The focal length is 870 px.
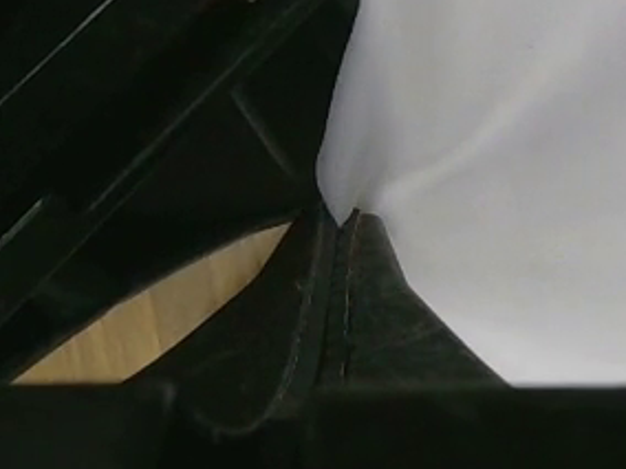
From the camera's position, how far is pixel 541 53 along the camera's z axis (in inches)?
7.00

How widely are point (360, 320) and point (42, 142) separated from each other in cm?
4.6

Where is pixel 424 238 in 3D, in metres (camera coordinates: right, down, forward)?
(0.025, 0.001, 0.196)

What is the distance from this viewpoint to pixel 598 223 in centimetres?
18.8

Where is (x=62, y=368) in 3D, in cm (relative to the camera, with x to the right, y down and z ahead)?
(-6.9, 3.6, 24.9)

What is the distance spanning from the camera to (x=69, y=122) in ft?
0.359

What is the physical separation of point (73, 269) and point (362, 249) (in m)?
0.046

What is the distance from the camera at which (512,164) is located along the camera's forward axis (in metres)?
0.188

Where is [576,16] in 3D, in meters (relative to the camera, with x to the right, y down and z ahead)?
(0.055, -0.046, 0.174)

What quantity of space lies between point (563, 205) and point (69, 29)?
121 millimetres

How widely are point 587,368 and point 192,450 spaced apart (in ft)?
0.551

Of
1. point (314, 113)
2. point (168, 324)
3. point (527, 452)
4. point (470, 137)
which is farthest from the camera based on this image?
point (168, 324)

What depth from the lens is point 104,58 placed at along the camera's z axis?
0.352 feet

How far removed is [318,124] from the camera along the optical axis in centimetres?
16.4

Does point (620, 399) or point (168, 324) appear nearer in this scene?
point (620, 399)

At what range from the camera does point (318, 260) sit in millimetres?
117

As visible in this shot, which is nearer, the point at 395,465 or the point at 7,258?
the point at 395,465

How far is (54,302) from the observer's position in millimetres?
134

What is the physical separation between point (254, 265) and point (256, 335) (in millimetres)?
136

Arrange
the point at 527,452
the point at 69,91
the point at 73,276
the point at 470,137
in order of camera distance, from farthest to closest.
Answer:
the point at 470,137 > the point at 73,276 > the point at 69,91 > the point at 527,452

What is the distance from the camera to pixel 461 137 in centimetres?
18.7

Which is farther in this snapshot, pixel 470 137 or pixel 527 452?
pixel 470 137

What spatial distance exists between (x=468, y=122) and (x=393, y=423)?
6.22 inches
